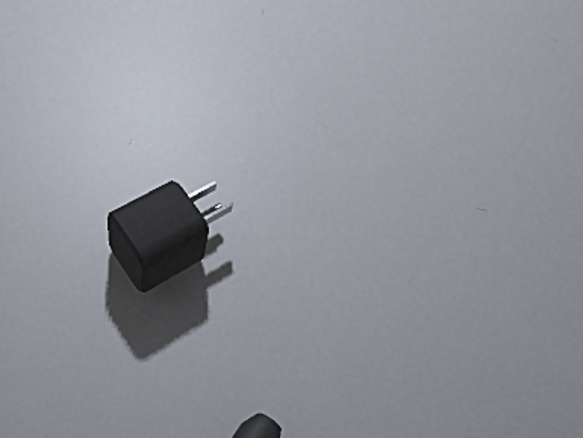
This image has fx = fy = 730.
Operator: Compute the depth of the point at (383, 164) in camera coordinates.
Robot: roughly 0.376 m
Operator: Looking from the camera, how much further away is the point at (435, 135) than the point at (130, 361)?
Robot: roughly 0.087 m
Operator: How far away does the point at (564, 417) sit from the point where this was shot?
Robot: roughly 0.330 m
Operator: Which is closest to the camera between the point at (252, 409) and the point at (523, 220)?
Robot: the point at (252, 409)
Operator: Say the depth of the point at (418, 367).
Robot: roughly 0.328 m
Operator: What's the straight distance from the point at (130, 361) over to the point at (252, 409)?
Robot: roughly 0.055 m
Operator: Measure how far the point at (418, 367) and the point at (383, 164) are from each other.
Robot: roughly 0.107 m
